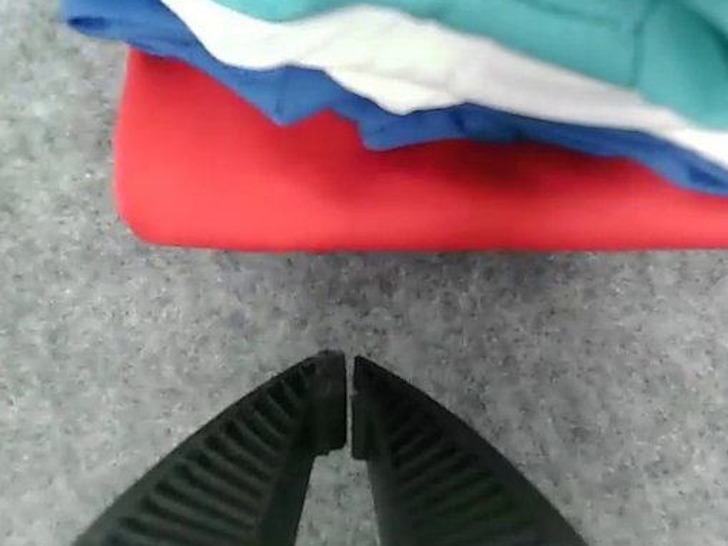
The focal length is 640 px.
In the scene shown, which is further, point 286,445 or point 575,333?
point 575,333

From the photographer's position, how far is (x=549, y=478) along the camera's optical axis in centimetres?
13.6

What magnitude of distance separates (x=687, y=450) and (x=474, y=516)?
0.235 ft

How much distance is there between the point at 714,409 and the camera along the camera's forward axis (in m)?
0.136

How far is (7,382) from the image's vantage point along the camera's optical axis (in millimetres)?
142

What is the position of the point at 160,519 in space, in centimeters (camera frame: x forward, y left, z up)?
(8.8, 2.7, -3.3)

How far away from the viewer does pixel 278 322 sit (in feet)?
0.462

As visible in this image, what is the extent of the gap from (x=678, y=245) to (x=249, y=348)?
87 millimetres

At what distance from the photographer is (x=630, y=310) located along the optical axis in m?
0.139

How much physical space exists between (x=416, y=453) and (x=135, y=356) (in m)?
0.070

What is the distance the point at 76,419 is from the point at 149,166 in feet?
0.196

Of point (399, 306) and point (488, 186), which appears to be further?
point (399, 306)

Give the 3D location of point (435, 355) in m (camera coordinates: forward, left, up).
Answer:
(0.139, -0.015, -0.018)

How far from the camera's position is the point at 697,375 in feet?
0.449

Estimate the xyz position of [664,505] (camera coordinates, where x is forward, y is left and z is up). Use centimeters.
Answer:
(13.5, -6.3, -4.9)

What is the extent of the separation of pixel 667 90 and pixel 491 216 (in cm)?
4.1

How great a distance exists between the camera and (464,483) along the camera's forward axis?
9.5 cm

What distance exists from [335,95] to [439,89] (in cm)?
2.3

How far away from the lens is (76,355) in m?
0.142

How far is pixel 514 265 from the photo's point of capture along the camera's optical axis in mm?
140

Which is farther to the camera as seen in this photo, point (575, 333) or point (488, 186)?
point (575, 333)
